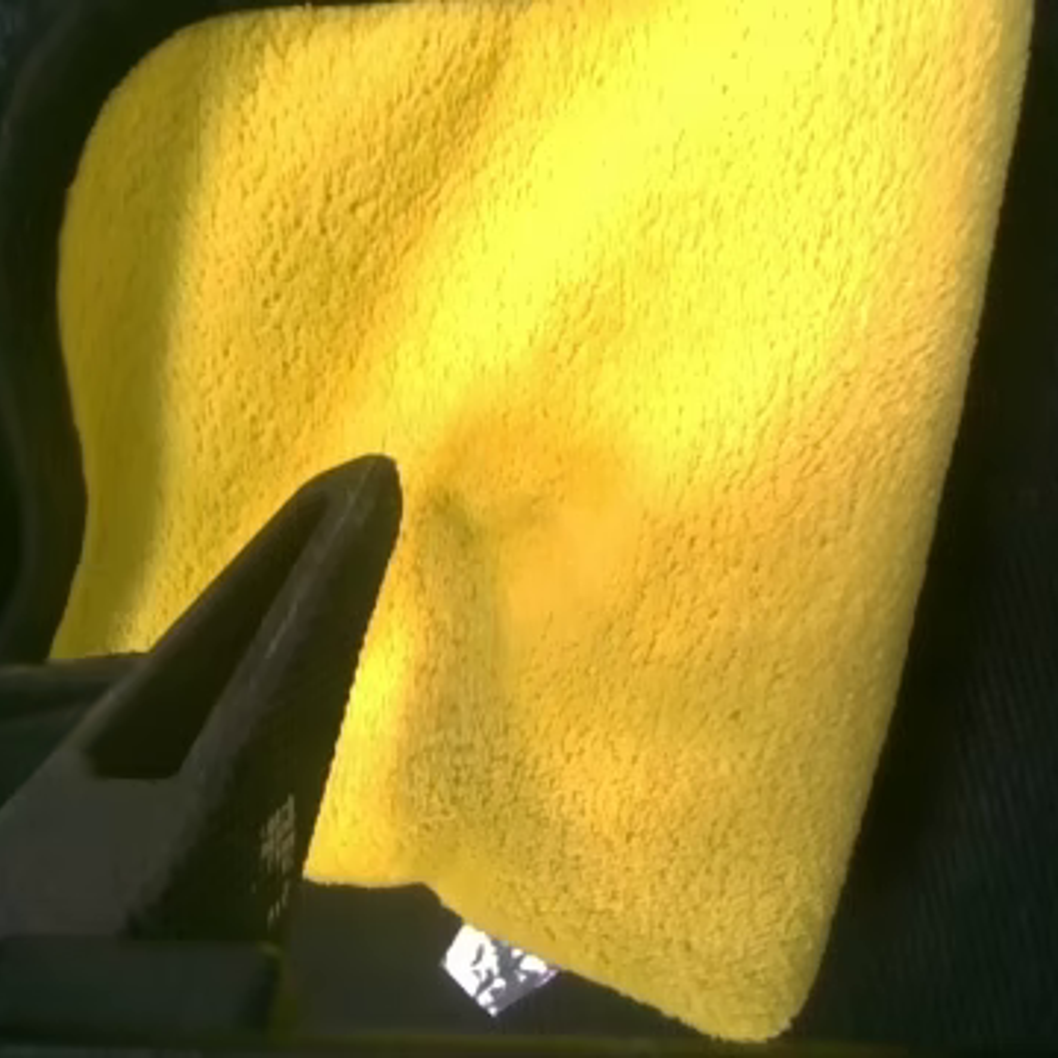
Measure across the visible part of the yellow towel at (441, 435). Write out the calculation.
Physical span ≈ 12.6 cm
Edge pixels: (65, 364), (934, 530)
Span in the image = √((934 − 65)² + (530 − 364)²) = 885 px
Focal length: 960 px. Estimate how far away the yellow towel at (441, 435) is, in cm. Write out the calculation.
Distance = focal length × physical span ÷ span in the image = 960 × 12.6 ÷ 885 = 13.7 cm
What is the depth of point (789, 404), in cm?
12.0
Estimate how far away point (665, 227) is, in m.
0.127
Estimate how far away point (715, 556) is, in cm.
12.1
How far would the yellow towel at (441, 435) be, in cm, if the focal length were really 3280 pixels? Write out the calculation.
Distance = focal length × physical span ÷ span in the image = 3280 × 12.6 ÷ 885 = 46.7 cm
